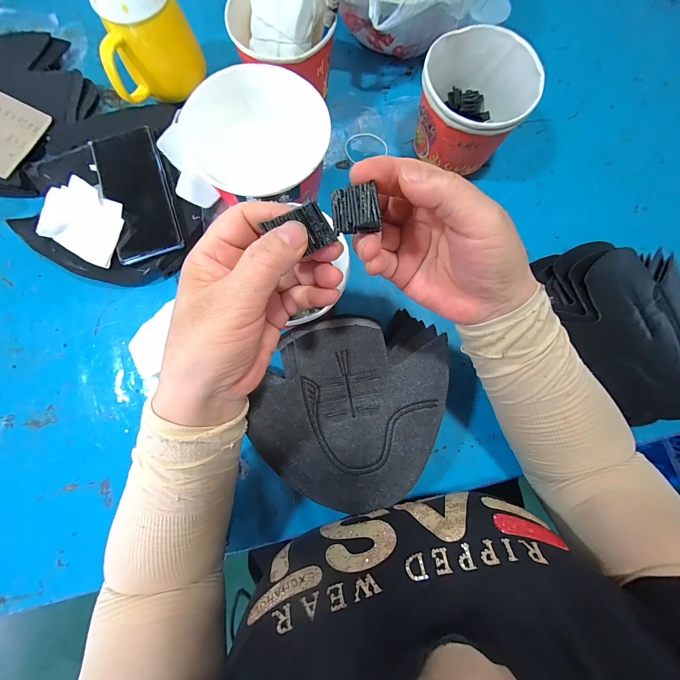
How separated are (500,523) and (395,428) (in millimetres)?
99

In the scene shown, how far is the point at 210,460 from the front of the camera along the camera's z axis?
0.625ft

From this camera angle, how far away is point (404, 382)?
0.871ft

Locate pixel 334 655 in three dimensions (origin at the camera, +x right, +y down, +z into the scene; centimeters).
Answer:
(-0.3, 17.6, 15.9)

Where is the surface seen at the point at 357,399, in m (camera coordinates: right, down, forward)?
(0.017, 0.055, 0.264)

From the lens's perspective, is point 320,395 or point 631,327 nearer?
point 320,395

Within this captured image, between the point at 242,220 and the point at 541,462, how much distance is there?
0.31 metres

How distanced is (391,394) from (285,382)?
9.9 cm

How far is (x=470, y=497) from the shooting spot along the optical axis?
0.23m

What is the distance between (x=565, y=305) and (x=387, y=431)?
23.1 cm

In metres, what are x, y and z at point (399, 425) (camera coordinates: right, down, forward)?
(0.054, 0.078, 0.260)

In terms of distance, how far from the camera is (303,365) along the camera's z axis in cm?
26.8

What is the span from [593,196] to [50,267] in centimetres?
67.3

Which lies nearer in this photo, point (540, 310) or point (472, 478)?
point (540, 310)

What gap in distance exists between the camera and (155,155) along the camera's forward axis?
330 mm

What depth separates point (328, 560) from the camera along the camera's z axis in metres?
0.21

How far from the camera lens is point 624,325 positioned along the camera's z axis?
300 millimetres

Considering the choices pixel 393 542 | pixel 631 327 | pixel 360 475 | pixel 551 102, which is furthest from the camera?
pixel 551 102

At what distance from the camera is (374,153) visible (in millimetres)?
378

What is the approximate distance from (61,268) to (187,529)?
1.081 ft

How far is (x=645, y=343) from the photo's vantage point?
11.48 inches

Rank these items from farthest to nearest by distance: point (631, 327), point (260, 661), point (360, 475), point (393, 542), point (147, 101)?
point (147, 101) → point (631, 327) → point (360, 475) → point (393, 542) → point (260, 661)

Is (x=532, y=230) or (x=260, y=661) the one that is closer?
(x=260, y=661)
